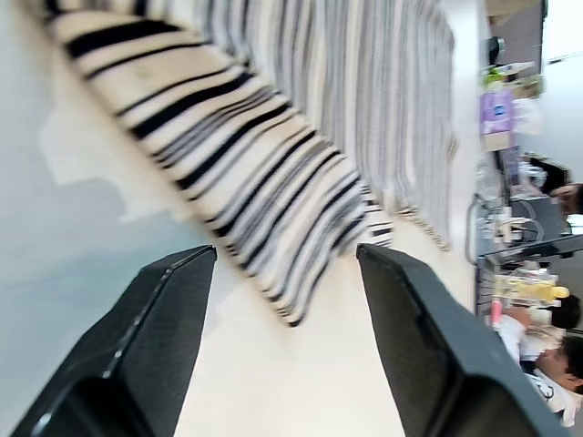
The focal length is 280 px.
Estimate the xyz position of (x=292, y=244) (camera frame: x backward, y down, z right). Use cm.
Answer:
(-13.9, 0.5, 0.1)

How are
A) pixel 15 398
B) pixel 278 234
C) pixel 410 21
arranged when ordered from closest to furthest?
pixel 15 398, pixel 278 234, pixel 410 21

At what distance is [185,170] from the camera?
0.102 meters

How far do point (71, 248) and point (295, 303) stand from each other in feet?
0.320

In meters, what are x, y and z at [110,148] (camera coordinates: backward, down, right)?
(-0.086, -0.027, -0.055)

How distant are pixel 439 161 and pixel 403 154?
129 mm

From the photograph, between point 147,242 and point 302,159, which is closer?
point 147,242

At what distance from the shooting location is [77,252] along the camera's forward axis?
0.079m

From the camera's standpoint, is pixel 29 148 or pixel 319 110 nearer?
pixel 29 148

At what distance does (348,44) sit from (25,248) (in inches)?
8.38

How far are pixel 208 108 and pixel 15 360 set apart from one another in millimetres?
97

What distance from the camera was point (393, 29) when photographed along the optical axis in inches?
9.78

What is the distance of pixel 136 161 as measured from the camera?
9.2 centimetres

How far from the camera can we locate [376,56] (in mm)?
225

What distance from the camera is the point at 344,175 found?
0.556 ft

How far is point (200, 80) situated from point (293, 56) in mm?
66

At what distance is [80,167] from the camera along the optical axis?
0.080 m

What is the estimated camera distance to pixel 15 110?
2.71 inches

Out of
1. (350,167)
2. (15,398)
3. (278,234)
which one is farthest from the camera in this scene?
(350,167)

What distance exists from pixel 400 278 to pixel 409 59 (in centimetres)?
29.7

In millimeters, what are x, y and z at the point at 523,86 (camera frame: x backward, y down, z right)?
(-1030, -562, 878)

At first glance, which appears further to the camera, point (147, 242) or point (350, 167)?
point (350, 167)

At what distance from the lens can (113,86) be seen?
0.281 feet
